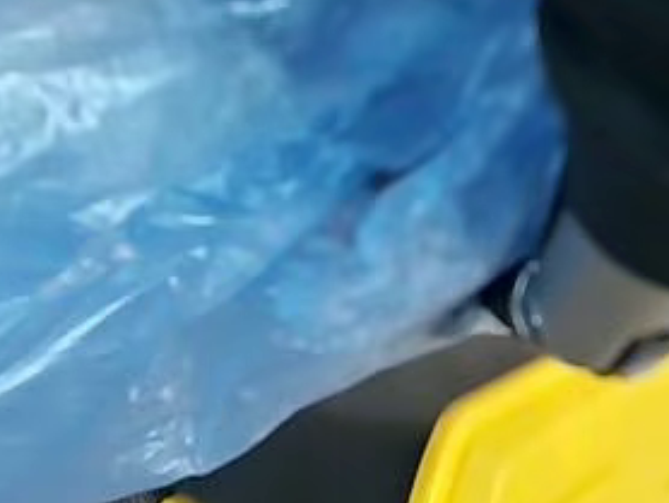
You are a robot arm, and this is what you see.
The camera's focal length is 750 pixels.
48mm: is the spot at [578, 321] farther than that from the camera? yes
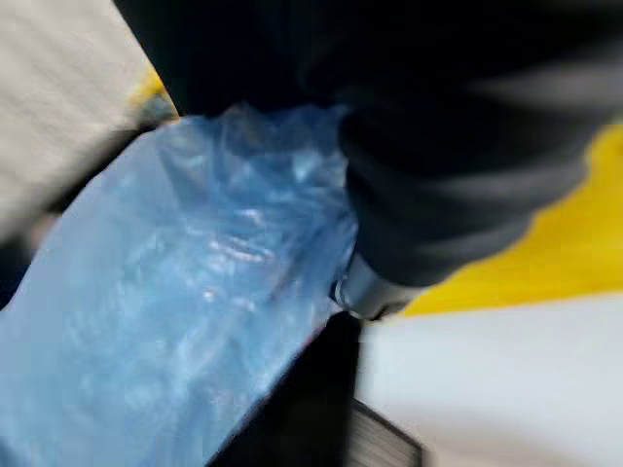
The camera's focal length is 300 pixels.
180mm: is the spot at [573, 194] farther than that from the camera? yes
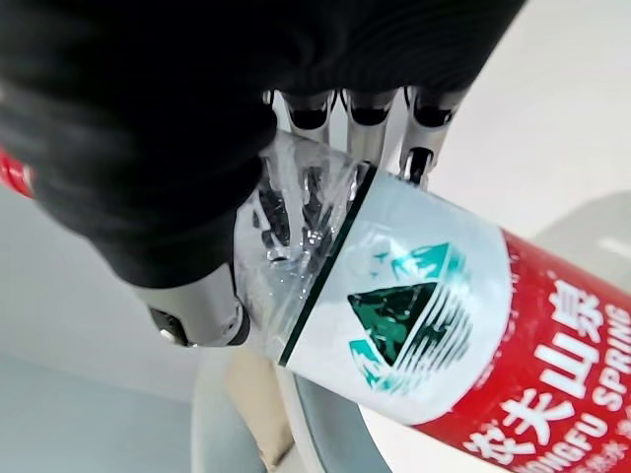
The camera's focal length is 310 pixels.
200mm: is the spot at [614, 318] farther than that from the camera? no
